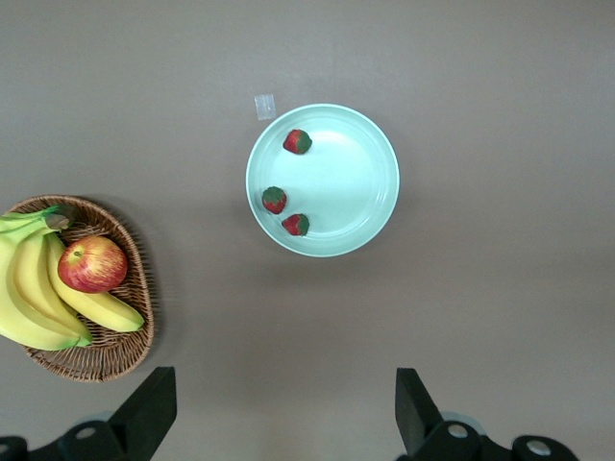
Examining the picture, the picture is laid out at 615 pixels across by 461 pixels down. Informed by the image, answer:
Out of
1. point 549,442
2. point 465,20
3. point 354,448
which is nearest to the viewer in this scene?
point 549,442

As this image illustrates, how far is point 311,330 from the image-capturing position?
56.0 centimetres

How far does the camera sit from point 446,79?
472 mm

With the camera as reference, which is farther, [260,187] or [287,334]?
[287,334]

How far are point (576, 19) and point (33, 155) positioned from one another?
0.714 metres

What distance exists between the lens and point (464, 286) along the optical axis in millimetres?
544

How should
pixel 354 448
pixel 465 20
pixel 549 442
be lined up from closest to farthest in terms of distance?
1. pixel 549 442
2. pixel 465 20
3. pixel 354 448

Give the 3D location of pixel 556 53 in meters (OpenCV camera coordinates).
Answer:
(0.310, -0.229, 0.465)

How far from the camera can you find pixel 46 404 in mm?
590

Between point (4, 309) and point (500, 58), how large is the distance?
0.673 metres

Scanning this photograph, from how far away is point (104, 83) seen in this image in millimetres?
469

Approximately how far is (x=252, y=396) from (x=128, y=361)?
194 mm

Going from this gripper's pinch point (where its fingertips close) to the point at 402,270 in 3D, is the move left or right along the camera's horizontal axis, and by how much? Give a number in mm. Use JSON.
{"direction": "right", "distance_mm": 142}

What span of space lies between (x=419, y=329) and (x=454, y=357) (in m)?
0.075

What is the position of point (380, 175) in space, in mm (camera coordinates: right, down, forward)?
(92, -78, 492)

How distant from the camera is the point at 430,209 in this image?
1.689ft

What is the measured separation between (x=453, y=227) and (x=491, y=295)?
12.4 cm

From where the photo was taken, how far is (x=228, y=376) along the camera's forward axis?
1.898 feet

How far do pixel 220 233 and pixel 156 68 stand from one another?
0.226 m

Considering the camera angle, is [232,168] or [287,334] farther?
[287,334]

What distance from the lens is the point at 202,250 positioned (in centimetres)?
52.6

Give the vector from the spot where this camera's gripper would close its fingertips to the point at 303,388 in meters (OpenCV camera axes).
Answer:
(-0.001, 0.180, 0.420)

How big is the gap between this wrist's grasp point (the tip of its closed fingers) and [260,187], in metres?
0.358

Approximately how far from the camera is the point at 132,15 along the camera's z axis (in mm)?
451

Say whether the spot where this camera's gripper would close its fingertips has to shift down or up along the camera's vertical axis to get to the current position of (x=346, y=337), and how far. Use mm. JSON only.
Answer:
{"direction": "down", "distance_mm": 93}

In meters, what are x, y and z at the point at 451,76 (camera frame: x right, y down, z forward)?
(0.179, -0.202, 0.471)

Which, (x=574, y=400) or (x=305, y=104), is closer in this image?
(x=305, y=104)
